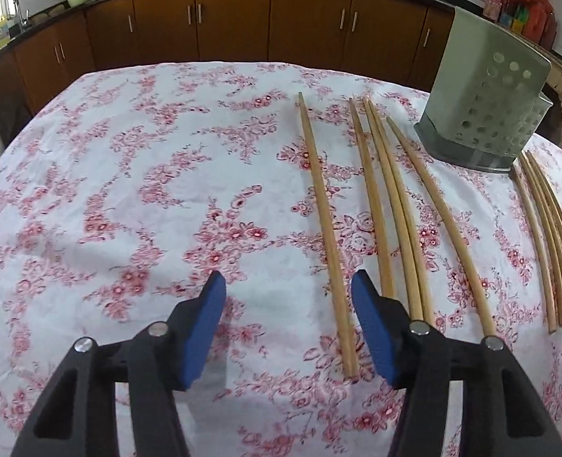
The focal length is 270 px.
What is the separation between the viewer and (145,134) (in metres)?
0.221

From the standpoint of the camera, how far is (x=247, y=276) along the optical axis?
150 millimetres

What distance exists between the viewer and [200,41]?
1113mm

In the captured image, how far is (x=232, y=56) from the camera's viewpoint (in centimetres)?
119.0

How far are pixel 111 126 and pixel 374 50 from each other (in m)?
1.322

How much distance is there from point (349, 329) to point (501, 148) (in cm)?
23.8

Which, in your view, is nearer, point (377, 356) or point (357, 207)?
point (377, 356)

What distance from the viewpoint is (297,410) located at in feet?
0.359

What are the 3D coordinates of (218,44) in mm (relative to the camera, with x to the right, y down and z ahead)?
(-332, -940, 1134)

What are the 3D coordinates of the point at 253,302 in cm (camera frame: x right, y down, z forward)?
(-1.5, 4.0, 14.1)

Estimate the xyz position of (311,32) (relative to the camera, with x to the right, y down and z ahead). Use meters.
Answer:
(0.139, -0.942, 1.051)

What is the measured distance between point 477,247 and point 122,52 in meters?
1.792

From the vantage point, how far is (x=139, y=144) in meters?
0.212

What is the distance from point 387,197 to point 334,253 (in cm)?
6.9

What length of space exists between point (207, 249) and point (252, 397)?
8.8 centimetres

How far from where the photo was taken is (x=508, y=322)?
0.131 m

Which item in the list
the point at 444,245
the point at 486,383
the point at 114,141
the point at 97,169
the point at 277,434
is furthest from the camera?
the point at 114,141

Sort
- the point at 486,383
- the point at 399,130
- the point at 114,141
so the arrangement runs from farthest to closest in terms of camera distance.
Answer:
the point at 399,130 → the point at 114,141 → the point at 486,383

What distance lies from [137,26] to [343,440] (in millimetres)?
1709

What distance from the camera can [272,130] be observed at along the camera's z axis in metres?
0.227

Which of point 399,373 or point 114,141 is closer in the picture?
point 399,373

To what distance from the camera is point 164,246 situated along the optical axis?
0.157m

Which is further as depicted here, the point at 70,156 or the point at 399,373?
the point at 70,156
